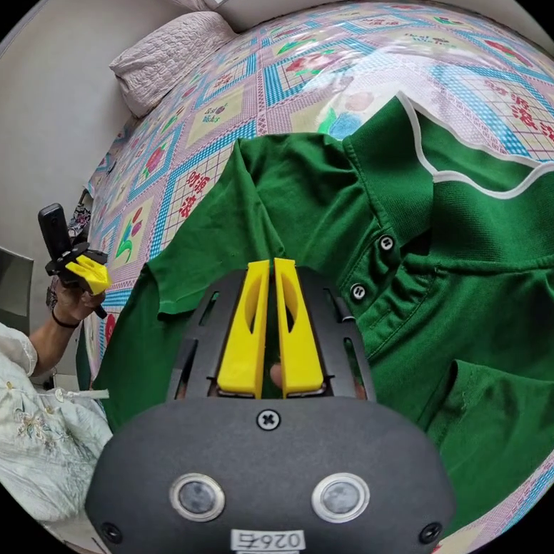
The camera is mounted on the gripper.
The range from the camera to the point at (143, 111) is 106 cm.
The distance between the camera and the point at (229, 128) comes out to 29 cm.
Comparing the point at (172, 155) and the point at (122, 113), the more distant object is the point at (122, 113).
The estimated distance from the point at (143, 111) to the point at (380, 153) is 195 cm.
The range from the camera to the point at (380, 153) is 13 cm.
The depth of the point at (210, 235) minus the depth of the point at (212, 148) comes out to -10 cm.
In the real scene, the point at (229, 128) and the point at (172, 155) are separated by 20 cm, point to point.
